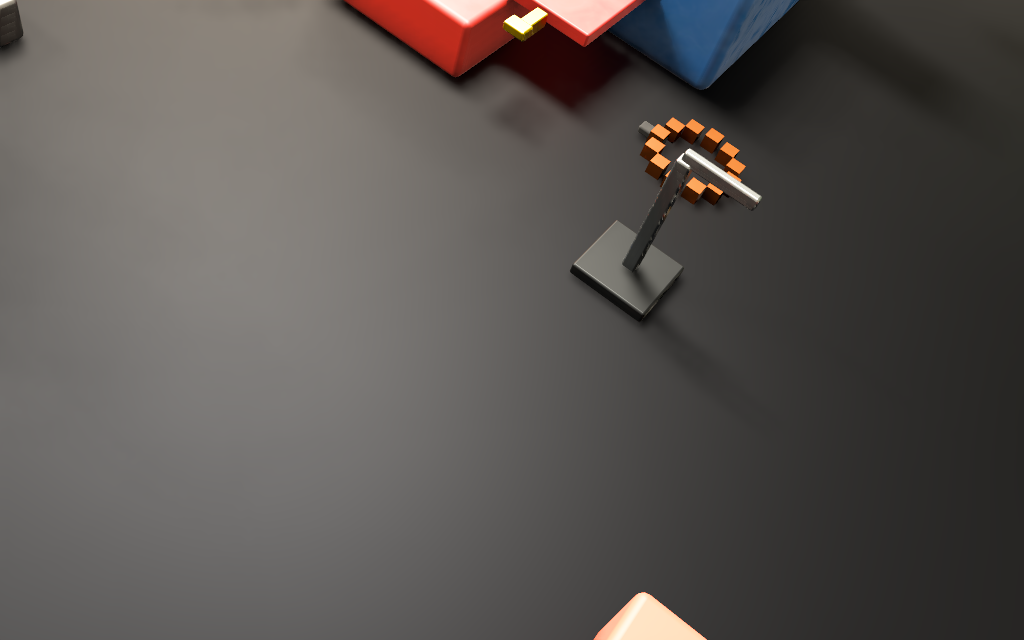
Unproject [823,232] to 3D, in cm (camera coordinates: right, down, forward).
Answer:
(36.3, -10.2, 109.5)

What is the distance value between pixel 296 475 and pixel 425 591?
5.58 inches

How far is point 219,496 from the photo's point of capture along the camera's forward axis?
29.30 inches

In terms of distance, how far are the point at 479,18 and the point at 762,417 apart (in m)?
0.530

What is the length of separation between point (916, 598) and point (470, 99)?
69.2cm

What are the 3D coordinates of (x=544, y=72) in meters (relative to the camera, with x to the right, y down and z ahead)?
(0.039, -0.301, 1.142)

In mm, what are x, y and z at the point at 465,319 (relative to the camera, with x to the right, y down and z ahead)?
(-45, 0, 901)

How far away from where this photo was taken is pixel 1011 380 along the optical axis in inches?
40.51

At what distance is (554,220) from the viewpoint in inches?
39.52

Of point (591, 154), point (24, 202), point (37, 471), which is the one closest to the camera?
point (37, 471)

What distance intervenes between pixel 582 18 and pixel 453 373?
0.454m

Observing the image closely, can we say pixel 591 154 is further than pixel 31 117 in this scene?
Yes

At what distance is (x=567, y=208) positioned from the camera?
1019mm

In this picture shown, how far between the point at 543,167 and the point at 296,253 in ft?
0.991

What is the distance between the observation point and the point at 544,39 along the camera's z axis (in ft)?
3.869

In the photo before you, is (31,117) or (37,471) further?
(31,117)

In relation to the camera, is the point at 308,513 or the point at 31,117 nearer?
the point at 308,513

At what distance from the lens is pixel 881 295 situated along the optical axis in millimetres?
1057

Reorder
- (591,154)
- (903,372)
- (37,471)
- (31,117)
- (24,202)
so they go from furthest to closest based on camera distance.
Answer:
(591,154)
(903,372)
(31,117)
(24,202)
(37,471)

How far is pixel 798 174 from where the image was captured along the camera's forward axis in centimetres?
114.5

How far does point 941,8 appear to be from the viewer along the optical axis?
1461mm

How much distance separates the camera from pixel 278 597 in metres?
0.710

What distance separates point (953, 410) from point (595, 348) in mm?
391
